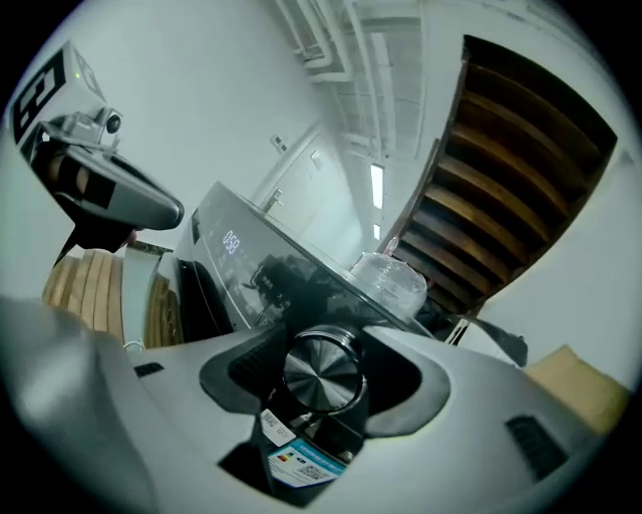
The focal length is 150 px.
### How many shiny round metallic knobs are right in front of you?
There is one shiny round knob in front of you.

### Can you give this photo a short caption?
Fisheye view of a shiny knob and dark glossy panel

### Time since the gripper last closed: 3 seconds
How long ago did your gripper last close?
My gripper last closed 3 seconds ago.

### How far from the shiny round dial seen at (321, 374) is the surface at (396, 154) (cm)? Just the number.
212.8

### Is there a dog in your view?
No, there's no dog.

